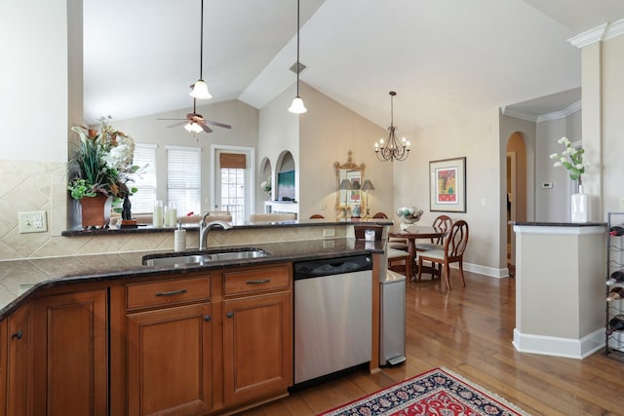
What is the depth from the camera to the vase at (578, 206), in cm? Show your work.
Edges: (579, 184), (579, 223)
True size parallel to the image plane ≈ 33.4 cm
Size in the image = 223 - 184 = 39 px
Focal length ≈ 310 px
Depth = focal length * true size / size in the image = 310 * 33.4 / 39 = 265.5 cm
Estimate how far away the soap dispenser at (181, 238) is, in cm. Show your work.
Edges: (179, 221), (179, 251)
True size parallel to the image plane ≈ 20.7 cm
Size in the image = 251 - 221 = 30 px
Depth = focal length * true size / size in the image = 310 * 20.7 / 30 = 213.9 cm
